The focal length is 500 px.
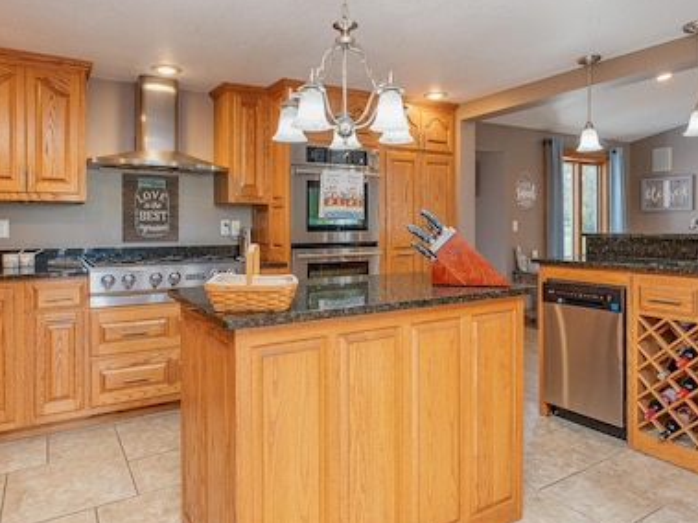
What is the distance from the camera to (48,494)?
2.23 meters

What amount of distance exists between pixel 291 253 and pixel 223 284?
7.40ft

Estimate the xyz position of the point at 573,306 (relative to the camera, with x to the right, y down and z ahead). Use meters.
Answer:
(1.31, 0.26, 3.02)

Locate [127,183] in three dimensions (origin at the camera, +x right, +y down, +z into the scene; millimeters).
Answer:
(-1679, -597, 3647)

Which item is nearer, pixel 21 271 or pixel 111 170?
pixel 21 271

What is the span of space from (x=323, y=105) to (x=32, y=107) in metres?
2.22

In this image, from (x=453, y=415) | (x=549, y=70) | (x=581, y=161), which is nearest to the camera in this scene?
(x=453, y=415)

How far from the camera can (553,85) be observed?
3707mm

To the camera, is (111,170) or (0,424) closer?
(0,424)

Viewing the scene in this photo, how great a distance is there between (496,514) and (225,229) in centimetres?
285

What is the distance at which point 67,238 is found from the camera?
345 centimetres

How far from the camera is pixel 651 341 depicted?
2.78 m

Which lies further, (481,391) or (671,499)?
(671,499)

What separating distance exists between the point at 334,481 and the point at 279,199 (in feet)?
8.09

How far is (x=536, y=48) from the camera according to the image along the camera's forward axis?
3.11m

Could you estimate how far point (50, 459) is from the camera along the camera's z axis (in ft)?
8.39

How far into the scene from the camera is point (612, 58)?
131 inches

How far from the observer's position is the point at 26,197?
2977mm

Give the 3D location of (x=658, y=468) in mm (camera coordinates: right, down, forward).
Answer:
(1521, 1016, 2617)

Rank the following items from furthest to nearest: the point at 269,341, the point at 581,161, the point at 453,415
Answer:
1. the point at 581,161
2. the point at 453,415
3. the point at 269,341

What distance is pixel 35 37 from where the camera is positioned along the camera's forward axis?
2662 millimetres

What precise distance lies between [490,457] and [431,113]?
3100 mm

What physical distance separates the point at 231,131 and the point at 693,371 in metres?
3.18
